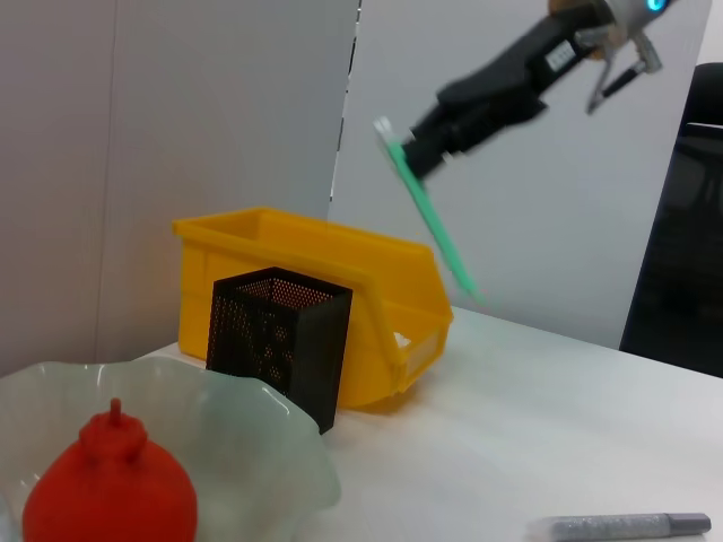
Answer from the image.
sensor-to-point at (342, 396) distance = 21.3 inches
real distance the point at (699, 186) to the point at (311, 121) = 66.8 inches
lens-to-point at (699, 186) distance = 83.1 inches
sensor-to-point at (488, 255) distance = 34.5 inches
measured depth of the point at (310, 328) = 17.6 inches
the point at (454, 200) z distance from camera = 34.4 inches
